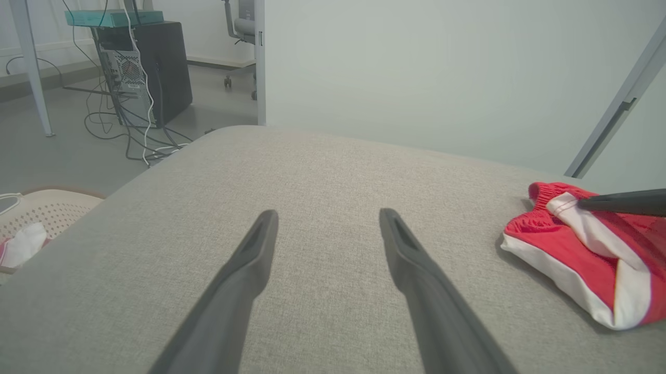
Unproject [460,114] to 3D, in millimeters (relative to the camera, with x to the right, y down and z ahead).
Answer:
(374, -252, 736)

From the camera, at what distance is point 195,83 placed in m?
2.23

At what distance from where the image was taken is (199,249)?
0.24m

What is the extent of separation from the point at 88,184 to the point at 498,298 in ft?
4.29

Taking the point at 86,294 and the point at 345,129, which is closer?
the point at 86,294

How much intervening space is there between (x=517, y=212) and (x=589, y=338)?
162 millimetres

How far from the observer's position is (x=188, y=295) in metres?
0.20

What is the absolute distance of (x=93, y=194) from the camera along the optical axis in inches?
25.03

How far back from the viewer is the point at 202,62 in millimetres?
2741

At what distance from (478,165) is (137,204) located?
51.1cm

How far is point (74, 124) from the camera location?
1316 mm

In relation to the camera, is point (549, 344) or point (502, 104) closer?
point (549, 344)

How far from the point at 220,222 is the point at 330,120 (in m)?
0.63

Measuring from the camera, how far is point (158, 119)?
4.307 ft

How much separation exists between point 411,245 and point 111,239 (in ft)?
0.96

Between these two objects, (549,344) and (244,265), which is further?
(549,344)

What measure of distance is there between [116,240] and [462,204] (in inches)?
15.32

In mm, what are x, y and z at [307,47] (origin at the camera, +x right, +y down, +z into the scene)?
(-71, -432, 710)

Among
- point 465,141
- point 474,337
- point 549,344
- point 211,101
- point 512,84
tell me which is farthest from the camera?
point 211,101

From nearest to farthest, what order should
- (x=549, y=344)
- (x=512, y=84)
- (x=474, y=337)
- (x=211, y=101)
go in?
(x=474, y=337) < (x=549, y=344) < (x=512, y=84) < (x=211, y=101)

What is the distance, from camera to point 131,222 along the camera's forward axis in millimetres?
263

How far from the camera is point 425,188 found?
1.145ft

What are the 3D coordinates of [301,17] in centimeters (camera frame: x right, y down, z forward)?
(-8.3, -49.2, 67.0)
